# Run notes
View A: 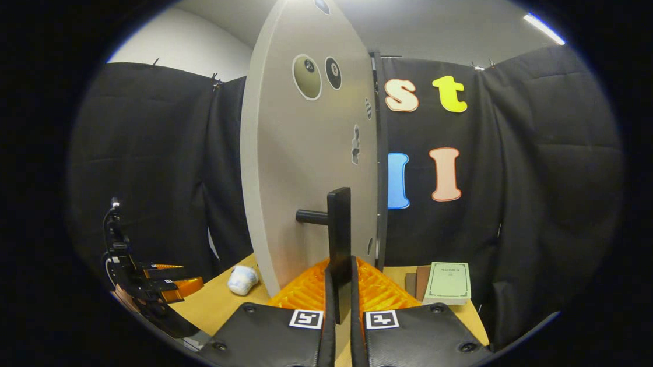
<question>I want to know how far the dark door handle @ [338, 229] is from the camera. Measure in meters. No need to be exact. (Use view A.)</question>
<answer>0.12 metres</answer>
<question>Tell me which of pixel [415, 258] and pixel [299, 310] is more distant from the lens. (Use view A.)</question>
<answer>pixel [415, 258]</answer>
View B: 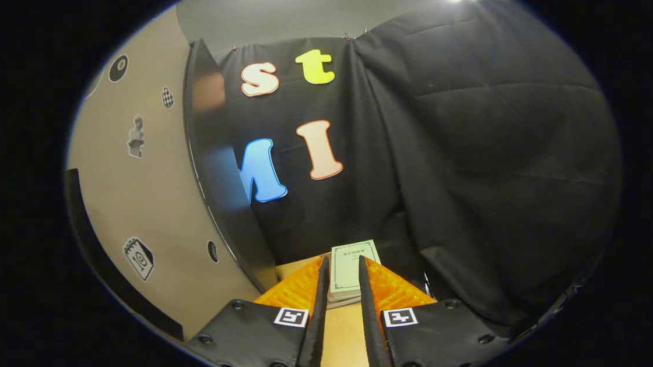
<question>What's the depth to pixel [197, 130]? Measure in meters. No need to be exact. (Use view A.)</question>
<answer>0.76 metres</answer>
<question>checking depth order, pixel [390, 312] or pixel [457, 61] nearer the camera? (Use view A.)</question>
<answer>pixel [390, 312]</answer>
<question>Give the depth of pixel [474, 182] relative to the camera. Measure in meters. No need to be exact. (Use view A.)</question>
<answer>0.74 metres</answer>
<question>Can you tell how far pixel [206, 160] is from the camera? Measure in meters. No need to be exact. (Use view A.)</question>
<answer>0.83 metres</answer>
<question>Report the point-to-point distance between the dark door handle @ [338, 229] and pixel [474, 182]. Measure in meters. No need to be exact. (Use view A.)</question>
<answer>0.98 metres</answer>
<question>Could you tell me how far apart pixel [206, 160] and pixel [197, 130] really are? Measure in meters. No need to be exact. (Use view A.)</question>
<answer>0.19 metres</answer>
